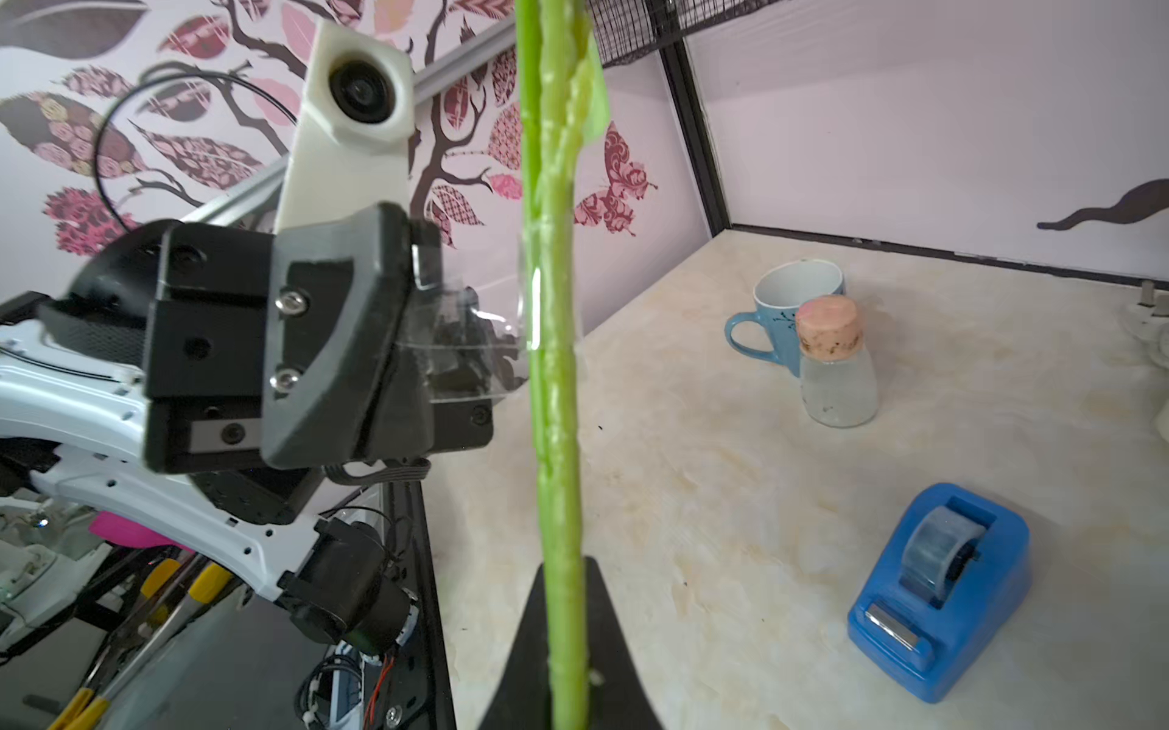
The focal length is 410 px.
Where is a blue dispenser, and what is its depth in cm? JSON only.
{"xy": [947, 584], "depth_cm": 25.4}
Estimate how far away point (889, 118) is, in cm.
50.2
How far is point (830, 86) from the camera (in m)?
0.536
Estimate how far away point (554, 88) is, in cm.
6.5
